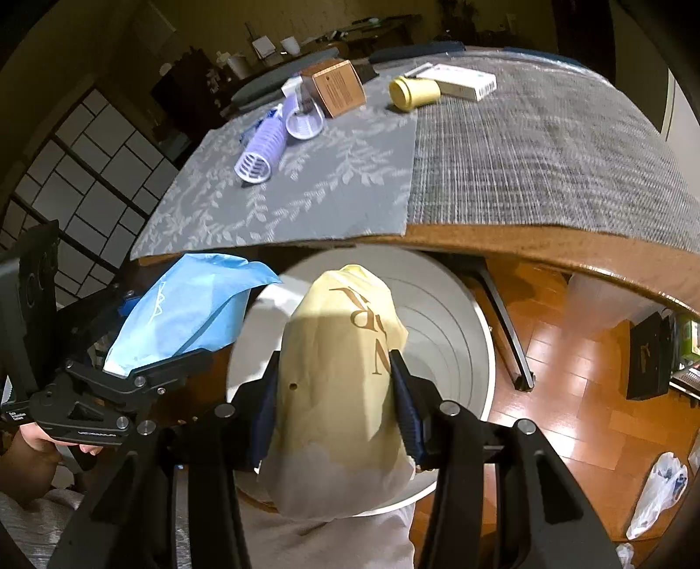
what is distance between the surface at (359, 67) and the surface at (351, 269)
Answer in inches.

12.9 inches

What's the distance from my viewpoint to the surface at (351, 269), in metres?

0.122 metres

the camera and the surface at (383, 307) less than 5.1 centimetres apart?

no

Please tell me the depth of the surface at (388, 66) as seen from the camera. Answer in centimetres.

28.7 centimetres

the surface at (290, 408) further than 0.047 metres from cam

yes

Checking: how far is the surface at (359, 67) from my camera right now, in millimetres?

265 millimetres

